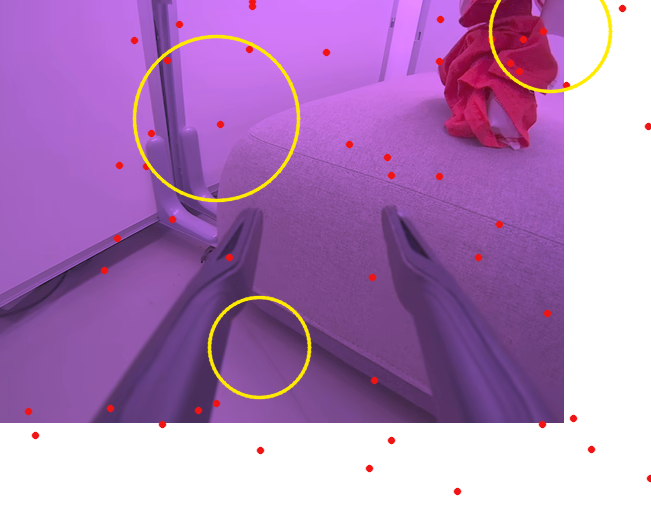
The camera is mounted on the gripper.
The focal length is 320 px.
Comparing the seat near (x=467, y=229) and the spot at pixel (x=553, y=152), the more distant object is the spot at pixel (x=553, y=152).
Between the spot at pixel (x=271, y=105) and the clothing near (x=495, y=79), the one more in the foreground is the clothing near (x=495, y=79).
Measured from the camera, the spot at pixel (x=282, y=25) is 79.1 centimeters away.
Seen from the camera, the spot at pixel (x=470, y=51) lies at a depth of 32.6 centimeters.
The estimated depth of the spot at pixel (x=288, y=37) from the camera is 82.4 centimeters.
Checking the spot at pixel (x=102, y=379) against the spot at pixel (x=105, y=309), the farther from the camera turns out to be the spot at pixel (x=105, y=309).
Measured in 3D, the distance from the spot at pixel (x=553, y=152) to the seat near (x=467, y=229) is 17.4 centimeters.
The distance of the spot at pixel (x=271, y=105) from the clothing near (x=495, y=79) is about 65.2 centimeters.
